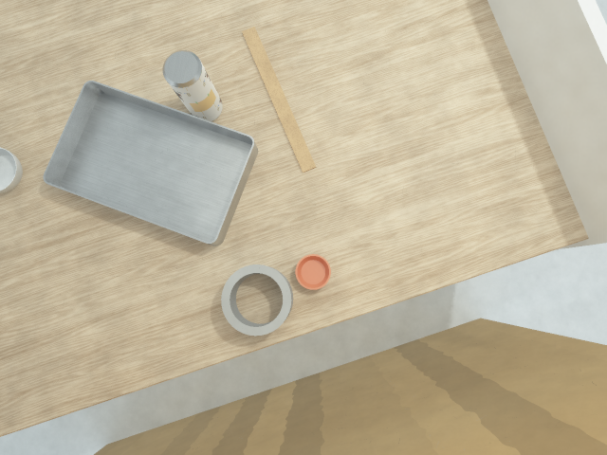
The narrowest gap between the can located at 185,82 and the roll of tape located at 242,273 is 24.3 centimeters.
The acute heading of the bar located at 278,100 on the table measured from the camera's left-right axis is 67°.
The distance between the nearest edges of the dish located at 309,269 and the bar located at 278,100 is 13.2 centimeters.
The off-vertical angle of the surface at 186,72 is 90°.
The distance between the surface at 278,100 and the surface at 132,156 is 25.1 centimeters.
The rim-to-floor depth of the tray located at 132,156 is 4.1 centimeters.
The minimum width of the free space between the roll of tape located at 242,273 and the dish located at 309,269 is 1.4 centimeters.
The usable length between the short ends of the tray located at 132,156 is 27.9 centimeters.
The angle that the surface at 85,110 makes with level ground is 89°.
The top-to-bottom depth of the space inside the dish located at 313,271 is 1.5 centimeters.
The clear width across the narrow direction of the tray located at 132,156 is 16.9 centimeters.
